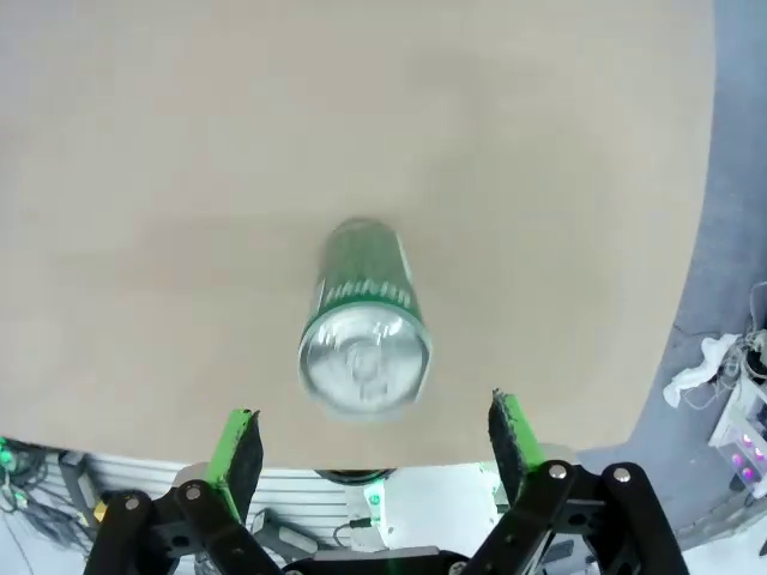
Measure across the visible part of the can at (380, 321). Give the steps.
Physical size: about 4.4 cm
Edges: (315, 305), (426, 333)
Apparent size = sqrt((426 - 315)^2 + (333 - 305)^2) = 114 px
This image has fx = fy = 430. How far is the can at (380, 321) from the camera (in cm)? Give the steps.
Depth = focal length * physical size / apparent size = 430 * 4.4 / 114 = 16.6 cm
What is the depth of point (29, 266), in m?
0.270
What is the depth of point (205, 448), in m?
0.352
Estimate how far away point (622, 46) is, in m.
0.226
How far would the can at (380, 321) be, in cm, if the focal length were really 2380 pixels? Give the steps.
Depth = focal length * physical size / apparent size = 2380 * 4.4 / 114 = 91.9 cm
